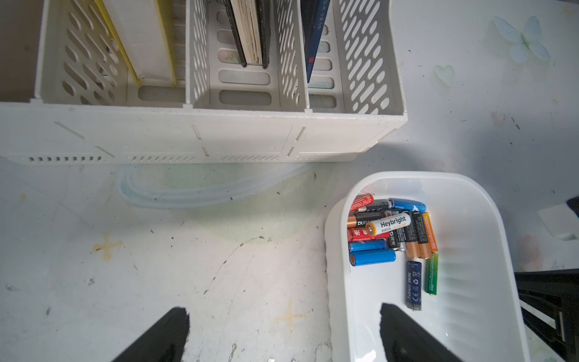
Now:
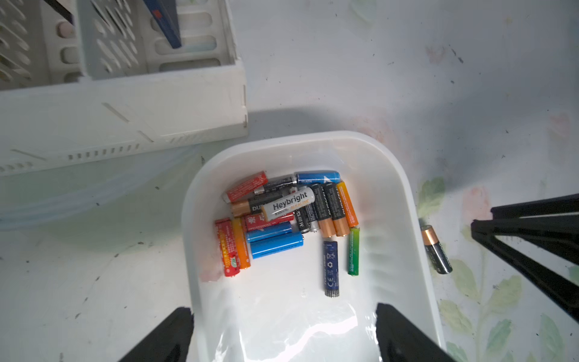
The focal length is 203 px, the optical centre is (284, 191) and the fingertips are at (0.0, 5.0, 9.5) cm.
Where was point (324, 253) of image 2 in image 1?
[409, 271]
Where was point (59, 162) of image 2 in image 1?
[212, 159]
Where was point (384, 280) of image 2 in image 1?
[461, 302]
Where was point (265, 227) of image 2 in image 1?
[365, 240]
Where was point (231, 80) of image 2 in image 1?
[393, 125]
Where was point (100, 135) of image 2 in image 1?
[266, 146]
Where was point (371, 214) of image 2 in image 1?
[452, 243]
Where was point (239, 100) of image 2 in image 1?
[379, 137]
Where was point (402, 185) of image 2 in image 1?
[497, 224]
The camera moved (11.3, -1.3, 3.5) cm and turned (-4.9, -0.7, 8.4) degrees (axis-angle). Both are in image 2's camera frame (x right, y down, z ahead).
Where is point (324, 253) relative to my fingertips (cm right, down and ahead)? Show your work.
In image 1: (409, 271)
Lens distortion: small
Corrected for the turn = (409, 271) rotated by (4.9, 0.7, -8.4) degrees = (418, 233)
Shift in x = 418 - 324 = 94 px
Pixels from centre = 418 - 284 = 134 px
Depth = (focal length * move right - pixels from centre * move ahead) / shift = (203 * 11.3 - 134 * 3.5) / 94 = (2293.9 - 469) / 94 = 1824.9 / 94 = 19.4 cm
Right of the camera ~ 3.9 cm
Down from the camera ~ 5.5 cm
From the fingertips = (right, down, depth) - fingertips = (3.9, 5.5, 19.4) - (0.0, 5.0, 9.5) = (3.9, 0.5, 9.9) cm
Between the fingers? no
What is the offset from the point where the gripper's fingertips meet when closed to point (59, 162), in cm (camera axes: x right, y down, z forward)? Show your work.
In image 1: (212, 159)
Lens distortion: small
Corrected for the turn = (212, 159) rotated by (4.9, 0.7, -8.4) degrees = (209, 152)
Shift in x = 209 - 59 = 150 px
Pixels from centre = 209 - 284 = -75 px
Depth = (focal length * move right - pixels from centre * move ahead) / shift = (203 * 11.3 - (-75) * 3.5) / 150 = (2293.9 - (-262.5)) / 150 = 2556.4 / 150 = 17.0 cm
Right of the camera = (x - centre x) * depth / focal length = (59 - 284) * 17.0 / 203 = -18.8 cm
Down from the camera = (y - centre y) * depth / focal length = (162 - 191) * 17.0 / 203 = -2.4 cm
From the fingertips = (right, down, depth) - fingertips = (-18.8, -2.4, 17.0) - (0.0, 5.0, 9.5) = (-18.8, -7.4, 7.5) cm
Between the fingers? no
